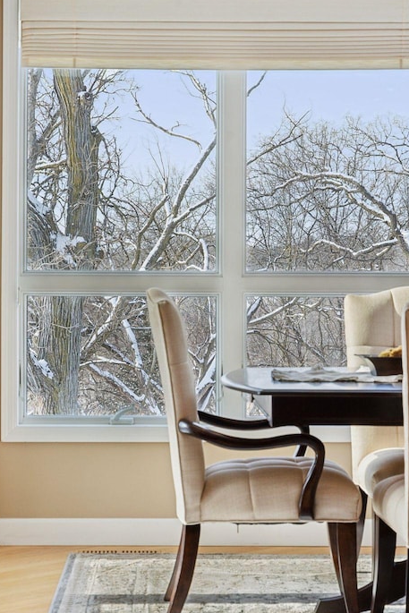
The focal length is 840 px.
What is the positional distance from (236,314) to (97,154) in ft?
3.10

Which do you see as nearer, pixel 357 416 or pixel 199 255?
pixel 357 416

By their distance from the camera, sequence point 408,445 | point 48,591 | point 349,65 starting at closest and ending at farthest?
1. point 408,445
2. point 48,591
3. point 349,65

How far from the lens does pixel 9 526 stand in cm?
368

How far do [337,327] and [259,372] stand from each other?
33.1 inches

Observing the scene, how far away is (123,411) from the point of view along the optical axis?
12.4ft

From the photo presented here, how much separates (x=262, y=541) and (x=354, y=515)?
1111mm

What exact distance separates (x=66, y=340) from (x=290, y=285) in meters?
1.02

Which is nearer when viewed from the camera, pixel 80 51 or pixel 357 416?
pixel 357 416

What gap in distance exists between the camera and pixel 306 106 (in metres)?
3.73

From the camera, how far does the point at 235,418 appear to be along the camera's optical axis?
377cm

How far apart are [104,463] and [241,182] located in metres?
1.38

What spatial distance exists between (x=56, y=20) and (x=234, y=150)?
0.96 meters

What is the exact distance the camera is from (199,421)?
9.81 ft

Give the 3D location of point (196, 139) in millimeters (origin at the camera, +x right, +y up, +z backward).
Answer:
(-36, 749, -3736)

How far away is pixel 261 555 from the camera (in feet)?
11.5

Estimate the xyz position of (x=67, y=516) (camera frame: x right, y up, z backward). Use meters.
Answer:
(-0.60, -0.92, -3.71)

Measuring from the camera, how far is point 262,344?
3.77 meters

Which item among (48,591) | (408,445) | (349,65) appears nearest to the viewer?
(408,445)

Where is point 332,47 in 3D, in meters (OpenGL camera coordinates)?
(0.56, 1.14, -3.66)

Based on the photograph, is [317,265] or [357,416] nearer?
[357,416]

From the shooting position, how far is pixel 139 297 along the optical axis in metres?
3.74

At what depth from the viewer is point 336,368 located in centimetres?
304
